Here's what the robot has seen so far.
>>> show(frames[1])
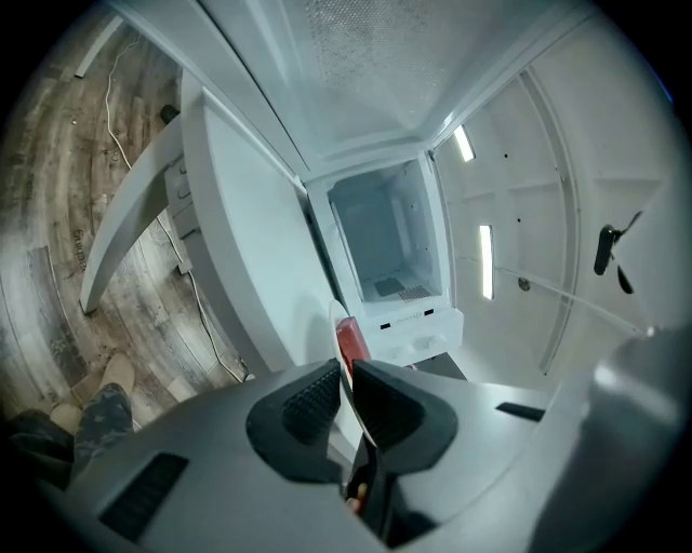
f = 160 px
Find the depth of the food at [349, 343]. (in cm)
14.9
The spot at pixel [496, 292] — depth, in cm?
260.0
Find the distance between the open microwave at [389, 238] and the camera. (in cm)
51.5
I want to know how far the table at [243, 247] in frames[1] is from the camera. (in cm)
8.3
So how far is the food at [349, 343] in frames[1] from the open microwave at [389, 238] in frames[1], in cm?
43.7
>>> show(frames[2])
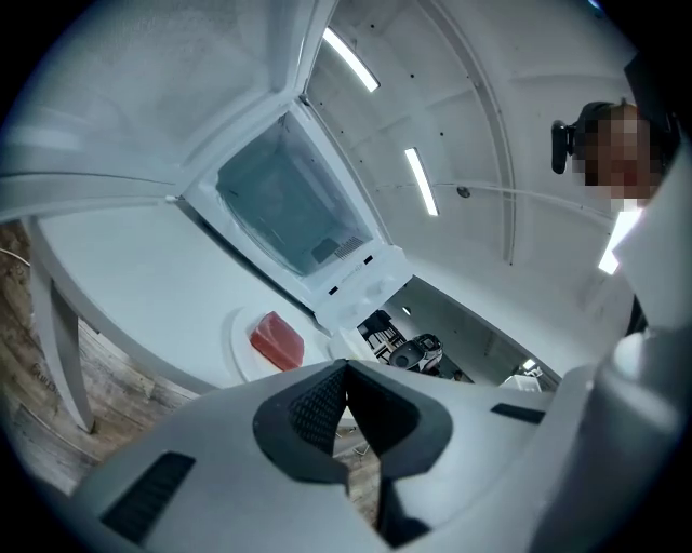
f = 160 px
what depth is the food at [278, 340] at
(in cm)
15.7
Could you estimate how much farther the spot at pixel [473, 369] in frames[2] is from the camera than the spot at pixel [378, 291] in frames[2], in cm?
291.6
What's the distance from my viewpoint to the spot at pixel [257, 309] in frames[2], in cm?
20.5
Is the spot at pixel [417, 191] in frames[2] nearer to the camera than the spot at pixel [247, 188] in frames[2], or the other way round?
spot at pixel [247, 188] in frames[2]
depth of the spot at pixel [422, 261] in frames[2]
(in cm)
348.2
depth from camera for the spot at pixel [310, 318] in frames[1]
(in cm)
15.8
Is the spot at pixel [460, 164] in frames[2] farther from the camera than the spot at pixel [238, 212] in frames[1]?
Yes.
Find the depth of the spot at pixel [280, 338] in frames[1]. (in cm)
9.3
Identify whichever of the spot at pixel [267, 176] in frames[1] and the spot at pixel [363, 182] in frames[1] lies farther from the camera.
spot at pixel [363, 182] in frames[1]
